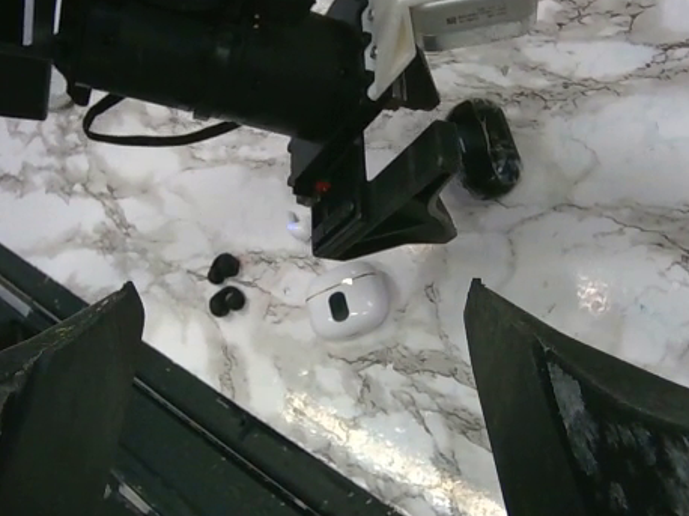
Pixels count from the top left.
Camera distance of the white case at (345, 303)? Report lengths in cm. Just the number.
Answer:
36.8
What is the distance between the camera and the spot at pixel (244, 163)? Report lengths in cm. Just the number.
Answer:
47.2
How much is the distance from the white case at (345, 303) to the spot at pixel (152, 47)? Report lengths in cm. Just the number.
Answer:
20.2
Measure the spot at pixel (100, 143) to the spot at pixel (244, 163), straight line. Report lengths in cm. Just the number.
Answer:
19.9
